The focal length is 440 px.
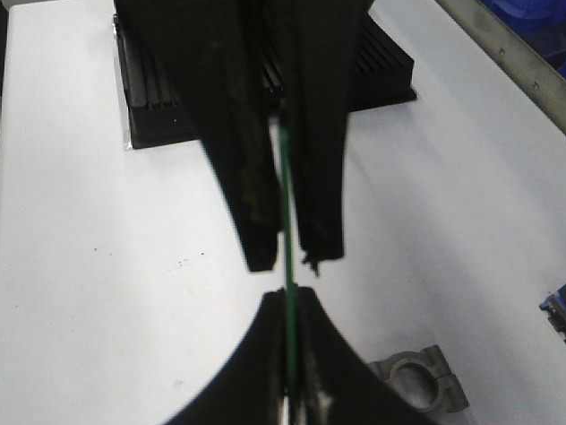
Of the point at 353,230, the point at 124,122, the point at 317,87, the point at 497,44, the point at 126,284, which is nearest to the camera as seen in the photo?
the point at 317,87

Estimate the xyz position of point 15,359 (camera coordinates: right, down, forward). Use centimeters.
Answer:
(-15.7, 8.6, 26.4)

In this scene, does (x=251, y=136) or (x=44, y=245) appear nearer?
(x=251, y=136)

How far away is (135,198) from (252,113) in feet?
0.929

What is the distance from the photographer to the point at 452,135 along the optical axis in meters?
0.380

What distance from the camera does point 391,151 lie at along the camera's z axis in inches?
14.43

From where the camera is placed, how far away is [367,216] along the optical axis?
1.081 feet

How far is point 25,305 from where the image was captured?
11.13 inches

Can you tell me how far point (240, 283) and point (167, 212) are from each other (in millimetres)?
80

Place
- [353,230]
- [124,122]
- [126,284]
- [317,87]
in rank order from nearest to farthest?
[317,87]
[126,284]
[353,230]
[124,122]

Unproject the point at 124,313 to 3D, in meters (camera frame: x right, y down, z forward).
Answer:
(-0.101, 0.064, 0.282)

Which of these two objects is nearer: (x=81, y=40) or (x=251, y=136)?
(x=251, y=136)

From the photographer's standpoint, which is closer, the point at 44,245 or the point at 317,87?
the point at 317,87

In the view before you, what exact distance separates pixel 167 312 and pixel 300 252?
3.82 inches

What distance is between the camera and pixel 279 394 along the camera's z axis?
7.3cm

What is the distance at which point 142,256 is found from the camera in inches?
12.02

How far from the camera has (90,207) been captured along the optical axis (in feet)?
1.073

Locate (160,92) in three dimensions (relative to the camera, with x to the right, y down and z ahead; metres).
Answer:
(-0.099, -0.097, 0.355)

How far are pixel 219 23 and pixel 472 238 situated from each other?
300mm

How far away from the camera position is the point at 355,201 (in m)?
0.337

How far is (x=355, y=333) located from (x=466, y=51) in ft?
1.076

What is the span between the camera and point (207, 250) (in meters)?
0.310

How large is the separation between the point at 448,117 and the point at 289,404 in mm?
353
